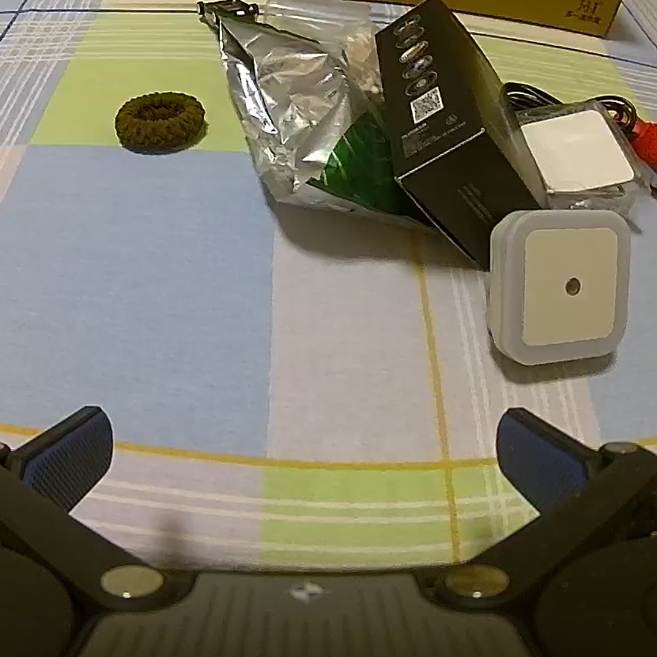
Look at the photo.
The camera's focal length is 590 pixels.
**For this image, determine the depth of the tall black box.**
The depth at the tall black box is 23.2 cm.

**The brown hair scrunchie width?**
The real-world width of the brown hair scrunchie is close to 5.0 cm.

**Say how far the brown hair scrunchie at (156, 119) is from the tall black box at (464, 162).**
Straight-line distance, the brown hair scrunchie at (156, 119) to the tall black box at (464, 162): 17.8 cm.

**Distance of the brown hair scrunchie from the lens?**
By my estimate, the brown hair scrunchie is 32.1 cm from the camera.

